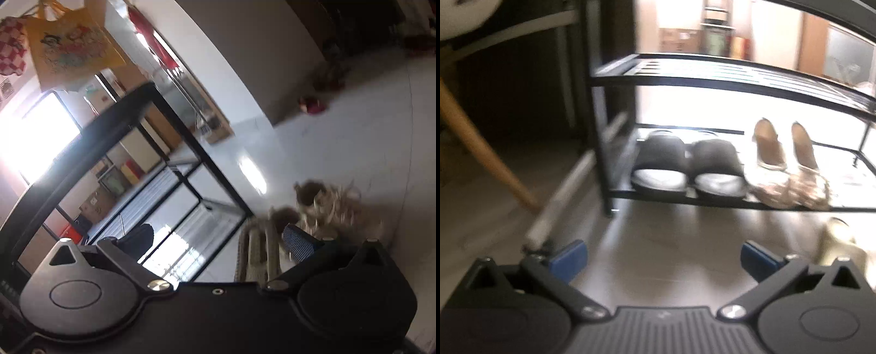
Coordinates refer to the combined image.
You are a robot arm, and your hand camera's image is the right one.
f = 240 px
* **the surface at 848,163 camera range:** 0.629 m
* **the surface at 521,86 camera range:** 0.469 m
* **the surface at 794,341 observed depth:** 0.040 m
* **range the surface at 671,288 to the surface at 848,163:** 0.737 m
